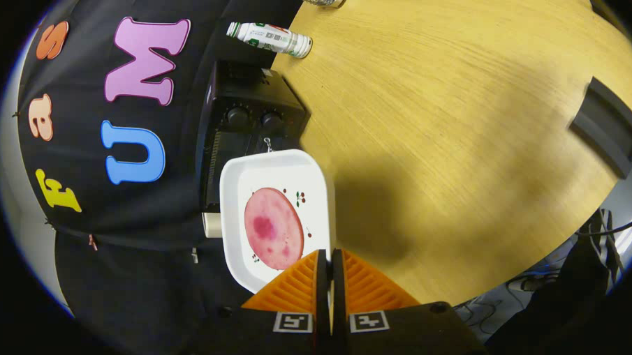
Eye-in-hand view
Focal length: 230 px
Input: Depth to the spot at [480, 70], please.
Output: 168 millimeters
Input: Is it the wooden desk seen at [453, 108] or the white bottle seen at [269, 38] that's farther from the camera?
Output: The white bottle
Input: Would you say the black toaster oven seen at [243, 116] lies more than 200 millimeters from where the camera is? Write 1 for yes and 0 for no.
Output: 1
Input: Could you estimate how far the spot at [377, 155] is from the camera?
Output: 307 millimeters
Input: Depth reading at the spot at [320, 84]?
Output: 413 millimeters
Input: Say whether the spot at [355, 133] is located less than 260 millimeters from the camera that shot this. Write 1 for yes and 0 for no.
Output: 0
Input: Please tell me the depth of the spot at [306, 87] as seen from the camera.
Output: 456 millimeters
Input: Find the real distance, not the image one, between the wooden desk seen at [453, 108] and the white bottle seen at [269, 38].
Output: 390 millimeters
